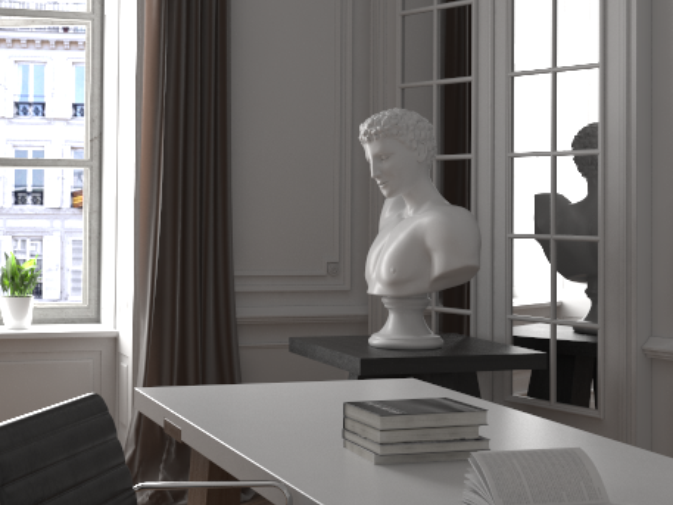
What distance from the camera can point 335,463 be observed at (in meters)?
2.80

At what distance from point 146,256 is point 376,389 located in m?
2.09

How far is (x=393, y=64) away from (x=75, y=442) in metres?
3.90

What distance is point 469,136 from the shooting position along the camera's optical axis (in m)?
5.62

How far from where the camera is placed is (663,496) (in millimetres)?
2547

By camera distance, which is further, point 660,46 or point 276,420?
point 660,46

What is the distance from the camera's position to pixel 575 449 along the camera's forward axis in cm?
250

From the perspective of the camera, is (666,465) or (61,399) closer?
(666,465)

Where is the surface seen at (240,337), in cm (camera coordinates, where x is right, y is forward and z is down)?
(-44, 602, 39)

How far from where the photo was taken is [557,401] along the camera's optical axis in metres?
5.26

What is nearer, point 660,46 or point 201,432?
point 201,432

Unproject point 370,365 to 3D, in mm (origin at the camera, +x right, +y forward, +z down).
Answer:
(117, 4684, 400)

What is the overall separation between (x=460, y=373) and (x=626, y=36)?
144 centimetres

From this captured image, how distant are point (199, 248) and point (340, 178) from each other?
795 millimetres

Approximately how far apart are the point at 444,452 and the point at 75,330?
11.6ft

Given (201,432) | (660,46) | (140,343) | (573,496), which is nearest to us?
(573,496)

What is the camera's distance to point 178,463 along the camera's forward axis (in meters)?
5.72

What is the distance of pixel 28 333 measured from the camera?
5943 millimetres

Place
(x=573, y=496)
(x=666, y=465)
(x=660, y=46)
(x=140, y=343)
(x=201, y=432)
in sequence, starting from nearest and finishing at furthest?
(x=573, y=496) → (x=666, y=465) → (x=201, y=432) → (x=660, y=46) → (x=140, y=343)

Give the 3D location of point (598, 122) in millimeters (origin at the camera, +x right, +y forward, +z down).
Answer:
(999, 5042, -499)

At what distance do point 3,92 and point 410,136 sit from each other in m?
4.85

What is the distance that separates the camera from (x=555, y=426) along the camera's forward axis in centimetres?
332

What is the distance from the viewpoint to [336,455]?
2876 mm
